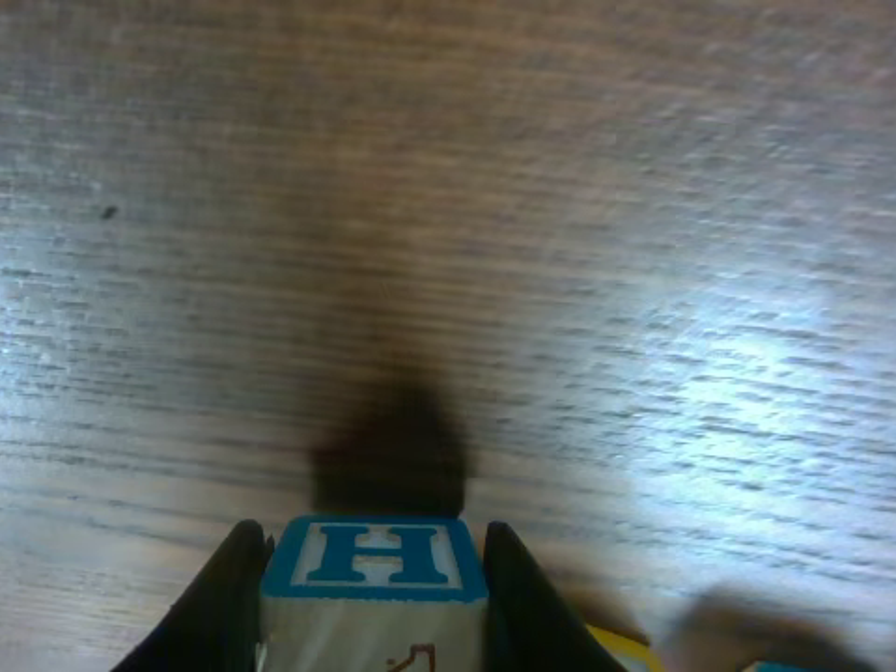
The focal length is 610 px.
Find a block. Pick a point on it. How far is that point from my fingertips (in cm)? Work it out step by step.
Where the fingertips would meet: at (370, 556), depth ≈ 9.5 cm
Block: at (374, 596), depth ≈ 7.4 cm
Ahead = object depth − fingertip depth = 7.4 − 9.5 = -2.1 cm
Right of the fingertips ≈ 0.1 cm
Down from the fingertips ≈ -0.3 cm
Distance = √(ahead² + right² + down²) = √((-2.1)² + 0.1² + (-0.3)²) = 2.1 cm
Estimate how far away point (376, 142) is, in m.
0.073
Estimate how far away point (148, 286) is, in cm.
8.5
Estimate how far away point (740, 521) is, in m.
0.101
